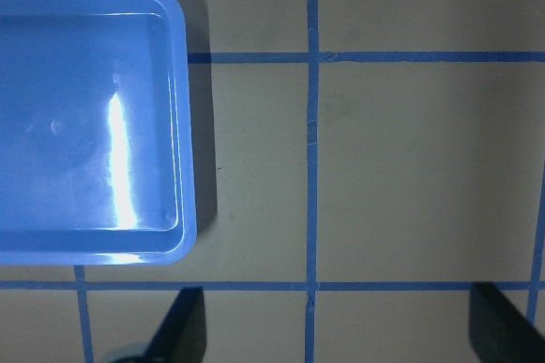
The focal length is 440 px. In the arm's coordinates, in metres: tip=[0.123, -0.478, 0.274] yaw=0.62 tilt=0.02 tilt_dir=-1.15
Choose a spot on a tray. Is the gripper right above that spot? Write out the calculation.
Tray: at (83, 119)
Where the gripper would land: (315, 159)
Gap right in the image ≈ -0.227 m
Gap up in the image ≈ 0.045 m
Image right, in the arm's axes = (cos(yaw), sin(yaw)) = (cos(0.62), sin(0.62)) = (0.814, 0.581)
Image up, in the arm's axes = (-sin(yaw), cos(yaw)) = (-0.581, 0.814)
Move = gap right × image right + gap up × image up = -0.227 × (0.814, 0.581) + 0.045 × (-0.581, 0.814) = (-0.211, -0.095) m
Target = tip + move = (0.123, -0.478) + (-0.211, -0.095) = (-0.088, -0.573) m
Distance to move = √((-0.211)² + (-0.095)²) = 0.231 m
Lined up (within 0.02 m)? 0.231 ≥ 0.02, so no
